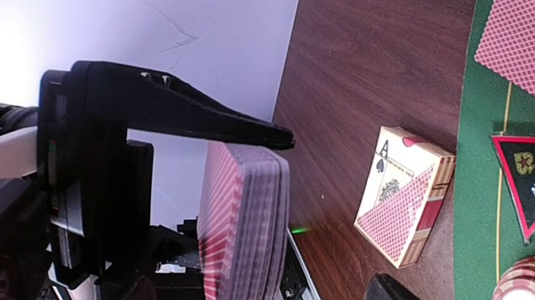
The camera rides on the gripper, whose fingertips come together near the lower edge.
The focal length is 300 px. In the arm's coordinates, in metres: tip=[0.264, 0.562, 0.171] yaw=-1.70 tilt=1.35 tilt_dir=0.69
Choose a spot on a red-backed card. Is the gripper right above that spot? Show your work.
Red-backed card: at (507, 47)
Where the gripper would land: (260, 295)
Error right in the picture: about 0.039 m
Error up in the picture: about 0.110 m
Picture right, in the arm's axes = (cos(yaw), sin(yaw)) = (cos(-1.70), sin(-1.70)) = (-0.129, -0.992)
Picture up, in the arm's axes = (-sin(yaw), cos(yaw)) = (0.992, -0.129)
Move = error right * picture right + error up * picture up = 0.039 * (-0.129, -0.992) + 0.110 * (0.992, -0.129) = (0.104, -0.053) m
Goal = tip + move = (0.264, 0.562) + (0.104, -0.053) = (0.368, 0.509) m
Distance to move = sqrt(0.104^2 + (-0.053)^2) = 0.117 m
Lined up (within 0.02 m)? 0.117 >= 0.02, so no
